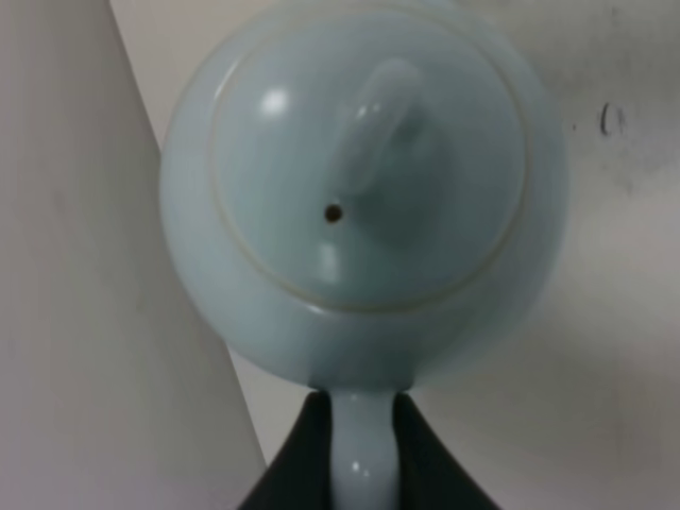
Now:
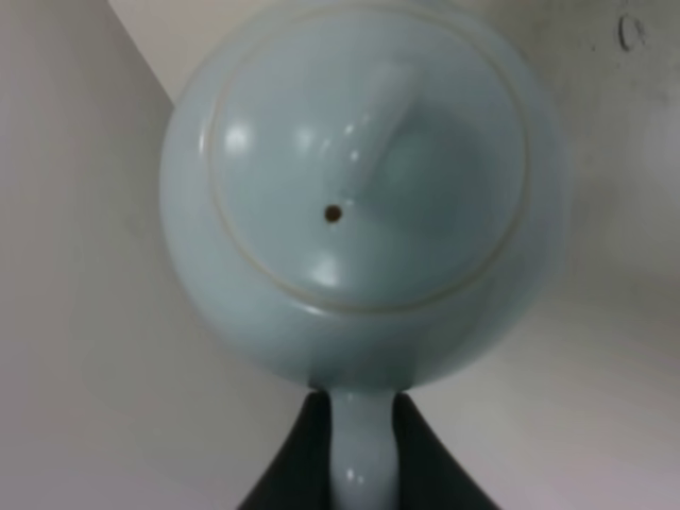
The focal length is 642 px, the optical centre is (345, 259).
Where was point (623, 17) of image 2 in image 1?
[608, 104]
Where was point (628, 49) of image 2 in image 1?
[607, 134]
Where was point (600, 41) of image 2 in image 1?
[583, 123]
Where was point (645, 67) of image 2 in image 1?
[619, 154]
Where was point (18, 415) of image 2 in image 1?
out of view
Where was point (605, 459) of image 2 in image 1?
out of view
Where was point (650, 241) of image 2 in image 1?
[590, 318]
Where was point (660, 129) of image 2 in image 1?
[621, 213]
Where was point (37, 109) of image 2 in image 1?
out of view
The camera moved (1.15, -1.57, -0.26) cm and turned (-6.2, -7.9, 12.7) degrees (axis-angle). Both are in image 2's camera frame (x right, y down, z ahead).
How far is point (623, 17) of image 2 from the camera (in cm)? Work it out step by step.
Match in image 1: (608, 104)
Lens distortion: small
Without the rotation = (608, 104) rotated by (6.2, 7.9, -12.7) degrees = (676, -56)
Parallax in y = -56 − 17 = -73 px
Pixels from centre = -56 − 259 = -315 px
Depth = (focal length × move down − pixels from centre × move ahead) / parallax = (642 × (-1.57) − (-315) × (-0.26)) / (-73) = (-1007.94 − 81.9) / (-73) = -1089.84 / (-73) = 14.9 cm
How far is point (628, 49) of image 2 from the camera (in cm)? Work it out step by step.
Match in image 1: (607, 134)
Lens distortion: small
Without the rotation = (607, 134) rotated by (6.2, 7.9, -12.7) degrees = (681, -22)
Parallax in y = -22 − 49 = -71 px
Pixels from centre = -22 − 259 = -281 px
Depth = (focal length × move down − pixels from centre × move ahead) / parallax = (642 × (-1.57) − (-281) × (-0.26)) / (-71) = (-1007.94 − 73.06) / (-71) = -1081 / (-71) = 15.2 cm
